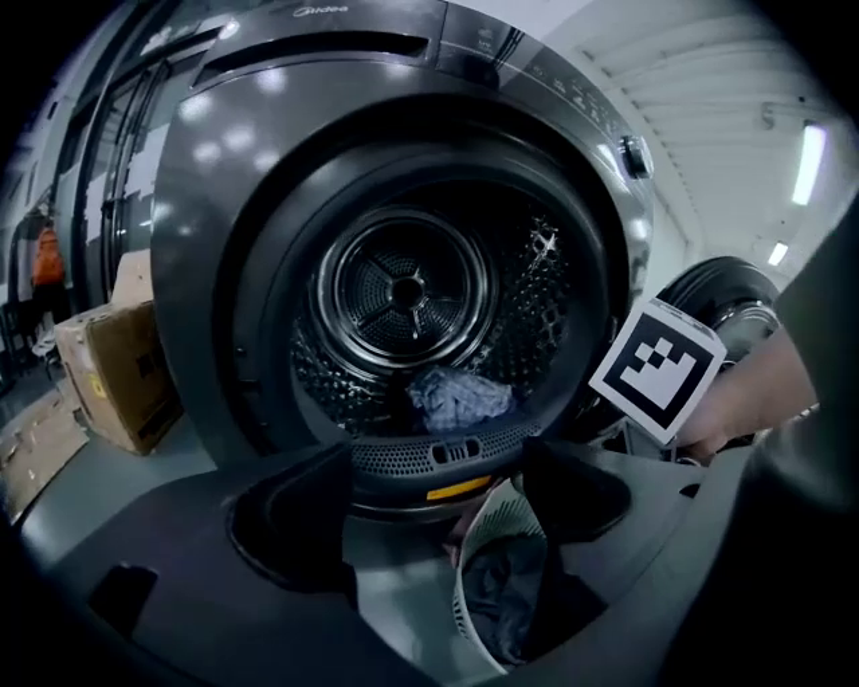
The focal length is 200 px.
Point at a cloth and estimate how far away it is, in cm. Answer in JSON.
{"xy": [454, 399], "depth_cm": 44.4}
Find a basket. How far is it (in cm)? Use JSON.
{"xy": [505, 514], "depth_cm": 29.9}
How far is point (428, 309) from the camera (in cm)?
63.8
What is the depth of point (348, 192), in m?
0.11
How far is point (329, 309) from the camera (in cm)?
53.3
